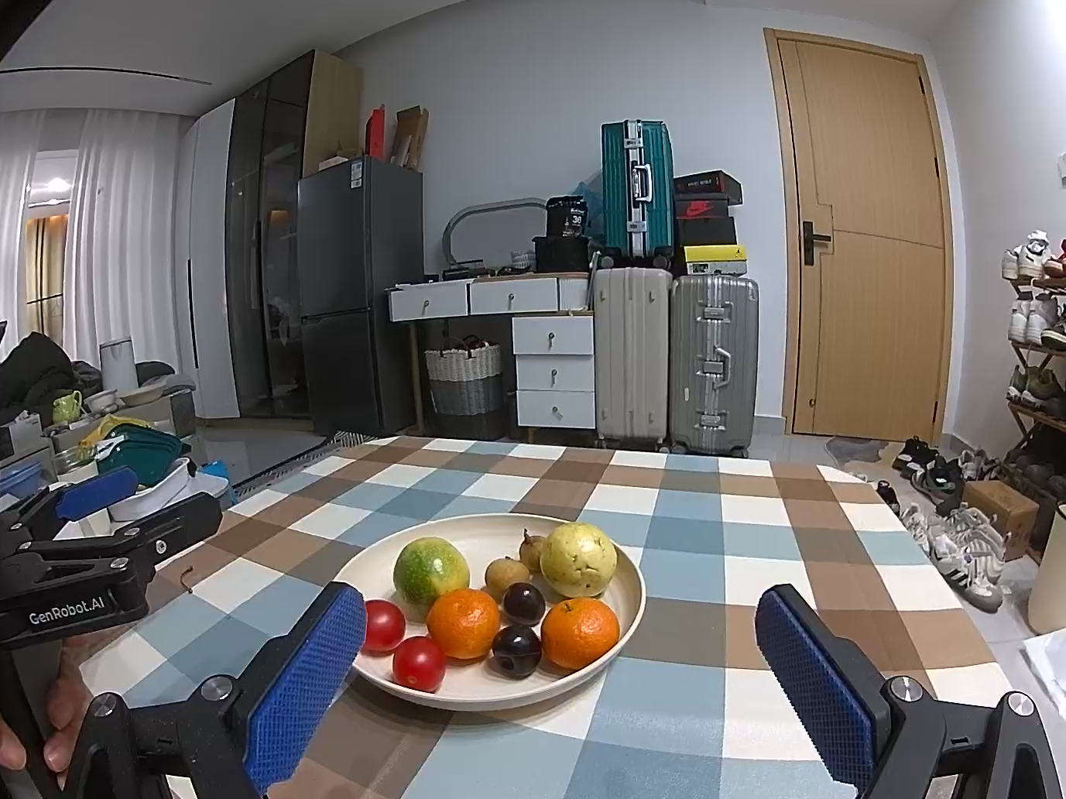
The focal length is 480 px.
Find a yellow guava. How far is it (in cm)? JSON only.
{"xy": [578, 560], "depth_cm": 28.3}
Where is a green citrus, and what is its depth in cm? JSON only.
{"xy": [431, 569], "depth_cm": 26.4}
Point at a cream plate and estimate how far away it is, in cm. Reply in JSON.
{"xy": [617, 564], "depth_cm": 31.3}
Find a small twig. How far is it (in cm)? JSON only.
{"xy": [187, 579], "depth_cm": 30.0}
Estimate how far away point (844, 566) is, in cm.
32.3
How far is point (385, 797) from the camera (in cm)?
15.7
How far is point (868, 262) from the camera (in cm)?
185.3
